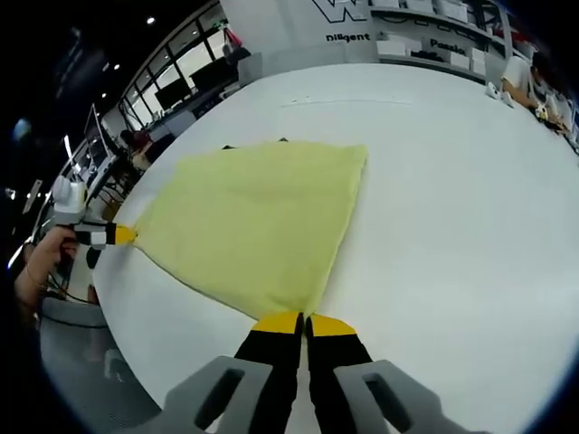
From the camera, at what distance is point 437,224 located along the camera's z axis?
5.25 inches

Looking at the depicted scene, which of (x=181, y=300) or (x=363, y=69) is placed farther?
(x=363, y=69)

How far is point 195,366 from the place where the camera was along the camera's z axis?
4.50 inches

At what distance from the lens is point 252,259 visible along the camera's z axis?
0.508 ft

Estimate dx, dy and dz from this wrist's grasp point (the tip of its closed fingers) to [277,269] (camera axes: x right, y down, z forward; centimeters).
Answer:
(-2.8, -2.2, 1.6)

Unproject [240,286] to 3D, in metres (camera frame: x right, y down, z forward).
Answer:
(-0.047, 0.048, 0.142)

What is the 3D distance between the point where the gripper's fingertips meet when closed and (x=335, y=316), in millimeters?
17

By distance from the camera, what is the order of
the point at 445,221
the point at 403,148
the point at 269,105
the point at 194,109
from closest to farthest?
the point at 445,221
the point at 403,148
the point at 269,105
the point at 194,109

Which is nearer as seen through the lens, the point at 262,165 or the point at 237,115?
the point at 262,165

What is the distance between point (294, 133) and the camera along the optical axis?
27.6cm

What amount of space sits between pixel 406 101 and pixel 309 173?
0.291m

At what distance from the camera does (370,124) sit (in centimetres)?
24.5

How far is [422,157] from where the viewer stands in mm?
181

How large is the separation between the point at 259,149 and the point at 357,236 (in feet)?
0.636

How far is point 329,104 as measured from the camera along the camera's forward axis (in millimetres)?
322

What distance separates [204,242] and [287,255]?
9.7 cm

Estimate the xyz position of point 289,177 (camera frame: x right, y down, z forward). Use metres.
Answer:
(-0.011, -0.052, 0.200)

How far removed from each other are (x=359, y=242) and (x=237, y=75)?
2.831m

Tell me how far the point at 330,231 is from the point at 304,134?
0.186 metres

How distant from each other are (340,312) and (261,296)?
2.28 inches

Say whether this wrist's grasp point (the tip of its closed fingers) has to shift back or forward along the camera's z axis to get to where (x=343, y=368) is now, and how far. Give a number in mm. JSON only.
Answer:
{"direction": "back", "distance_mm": 73}

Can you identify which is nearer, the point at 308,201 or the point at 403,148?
the point at 308,201

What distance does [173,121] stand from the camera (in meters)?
1.656

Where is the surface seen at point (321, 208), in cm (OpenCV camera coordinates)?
(2.0, -1.6, 16.7)

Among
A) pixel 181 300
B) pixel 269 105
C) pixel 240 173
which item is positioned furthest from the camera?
pixel 269 105

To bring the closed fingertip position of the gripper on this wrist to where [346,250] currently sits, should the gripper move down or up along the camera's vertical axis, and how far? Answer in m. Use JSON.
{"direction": "up", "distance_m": 0.037}

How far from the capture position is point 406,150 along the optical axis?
0.193 m
